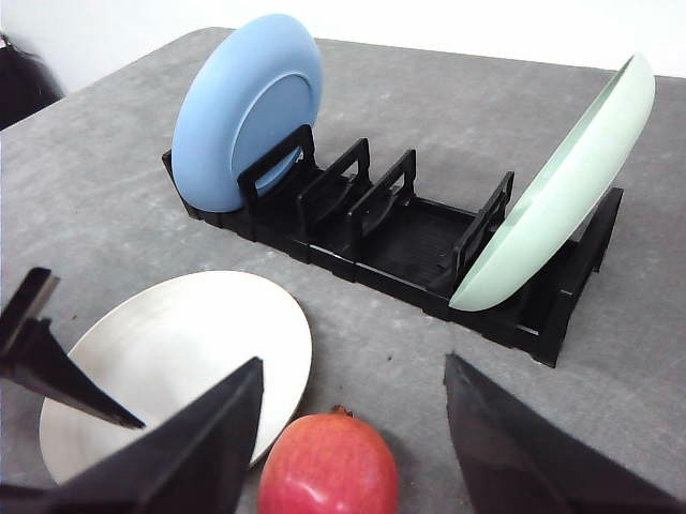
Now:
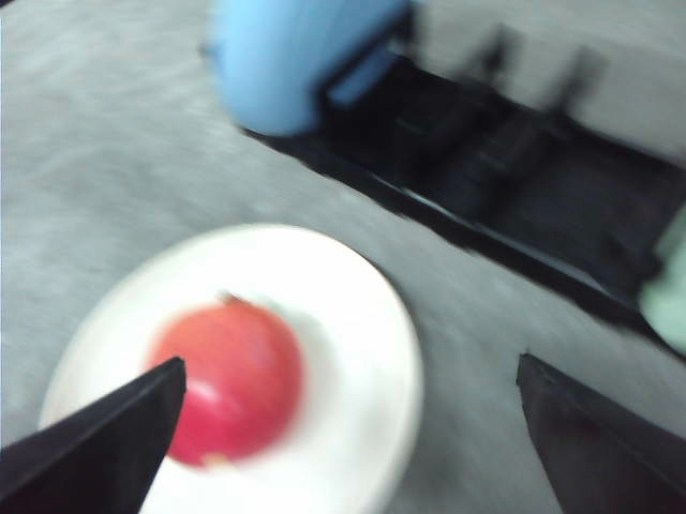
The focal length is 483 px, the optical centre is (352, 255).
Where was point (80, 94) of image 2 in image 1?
[60, 196]
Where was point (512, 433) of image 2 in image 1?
[378, 388]
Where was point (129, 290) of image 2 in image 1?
[105, 323]
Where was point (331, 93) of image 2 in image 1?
[256, 183]
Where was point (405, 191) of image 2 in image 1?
[309, 245]
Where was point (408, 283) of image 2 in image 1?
[312, 305]
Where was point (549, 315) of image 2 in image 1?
[404, 315]
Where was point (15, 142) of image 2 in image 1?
[3, 233]
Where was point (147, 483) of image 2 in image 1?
on the gripper
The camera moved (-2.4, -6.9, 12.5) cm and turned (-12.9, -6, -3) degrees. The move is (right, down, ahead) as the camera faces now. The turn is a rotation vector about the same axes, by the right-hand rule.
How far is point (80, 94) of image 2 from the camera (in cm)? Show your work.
In image 1: (60, 196)
Lens distortion: small
Without the rotation = (60, 196) rotated by (12.9, 6, 3) degrees = (117, 73)
Parallax in x = 117 - 80 = 37 px
Pixels from centre = 117 - 352 = -235 px
Depth = (focal length * move right - pixels from centre * move ahead) / parallax = (483 * (-2.4) - (-235) * 12.5) / 37 = (-1159.2 - (-2937.5)) / 37 = 1778.3 / 37 = 48.1 cm
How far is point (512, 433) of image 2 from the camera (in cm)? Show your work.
In image 1: (378, 388)
Lens distortion: small
Without the rotation = (378, 388) rotated by (12.9, 6, 3) degrees = (423, 279)
Parallax in y = 279 - 433 = -154 px
Pixels from centre = 279 - 255 = 24 px
Depth = (focal length * move down - pixels from centre * move ahead) / parallax = (483 * (-6.9) - 24 * 12.5) / (-154) = (-3332.7 - 300) / (-154) = -3632.7 / (-154) = 23.6 cm
